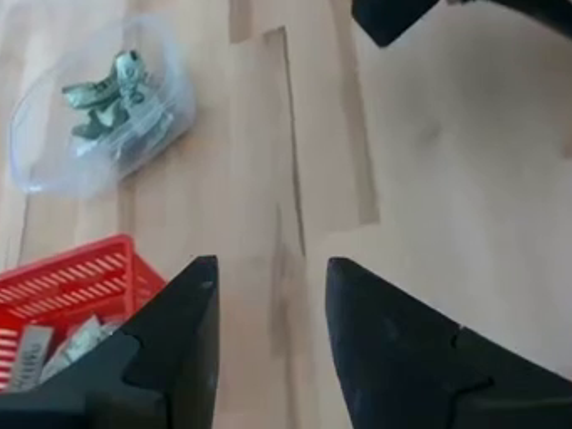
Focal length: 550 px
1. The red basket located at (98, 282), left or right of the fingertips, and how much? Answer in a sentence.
Lining my fingers up with the red basket takes a sideways move of 8.8 centimeters to the left.
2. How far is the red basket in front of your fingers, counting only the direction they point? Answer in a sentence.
The fingertips would come level with the red basket after a forward move of 19.5 centimeters.
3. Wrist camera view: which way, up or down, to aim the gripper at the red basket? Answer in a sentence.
Seen from the hand camera, aiming at the red basket calls for a shift down.
